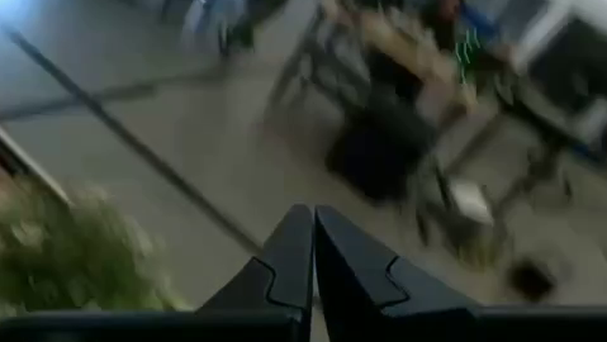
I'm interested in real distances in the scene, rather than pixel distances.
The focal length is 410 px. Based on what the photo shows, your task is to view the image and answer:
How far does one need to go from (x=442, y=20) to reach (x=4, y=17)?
2705 millimetres

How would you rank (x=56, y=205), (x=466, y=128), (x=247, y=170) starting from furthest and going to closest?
1. (x=466, y=128)
2. (x=247, y=170)
3. (x=56, y=205)

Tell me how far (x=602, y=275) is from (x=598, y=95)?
135.6cm

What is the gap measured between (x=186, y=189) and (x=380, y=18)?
4.720 ft

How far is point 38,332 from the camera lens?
0.033 metres

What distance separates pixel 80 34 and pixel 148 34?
0.573 metres

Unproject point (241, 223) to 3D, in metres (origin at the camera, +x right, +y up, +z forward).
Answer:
(-0.306, -0.257, 2.016)

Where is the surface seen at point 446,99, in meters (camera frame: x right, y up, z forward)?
(0.833, 0.419, 2.431)

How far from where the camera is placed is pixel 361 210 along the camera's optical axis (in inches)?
102.92

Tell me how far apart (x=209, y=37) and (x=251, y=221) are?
1986mm

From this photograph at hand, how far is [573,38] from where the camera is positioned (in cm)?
313.5

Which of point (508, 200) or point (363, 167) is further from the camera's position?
point (508, 200)

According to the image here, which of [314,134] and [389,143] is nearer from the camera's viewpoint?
[389,143]

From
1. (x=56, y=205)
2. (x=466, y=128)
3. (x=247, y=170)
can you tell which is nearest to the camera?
(x=56, y=205)

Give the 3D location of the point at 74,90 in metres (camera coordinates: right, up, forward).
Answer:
(-1.254, 0.440, 2.167)

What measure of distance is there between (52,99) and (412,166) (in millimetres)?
2042

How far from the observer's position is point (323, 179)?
2.691 meters

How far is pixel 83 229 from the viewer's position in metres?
0.305

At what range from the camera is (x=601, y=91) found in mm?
3216

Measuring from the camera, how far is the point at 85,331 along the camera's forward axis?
3.3 centimetres

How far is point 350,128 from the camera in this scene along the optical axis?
8.538 feet

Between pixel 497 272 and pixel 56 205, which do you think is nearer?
pixel 56 205

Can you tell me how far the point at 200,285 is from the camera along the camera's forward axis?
1634 mm
